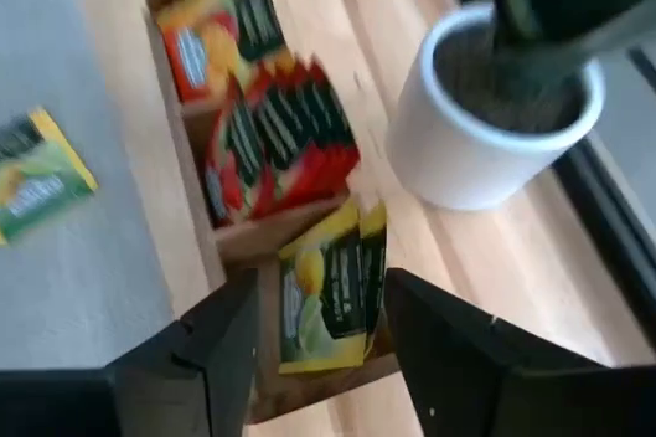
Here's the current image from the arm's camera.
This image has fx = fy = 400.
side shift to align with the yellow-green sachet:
18 cm left
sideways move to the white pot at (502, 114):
9 cm right
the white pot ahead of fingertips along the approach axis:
11 cm
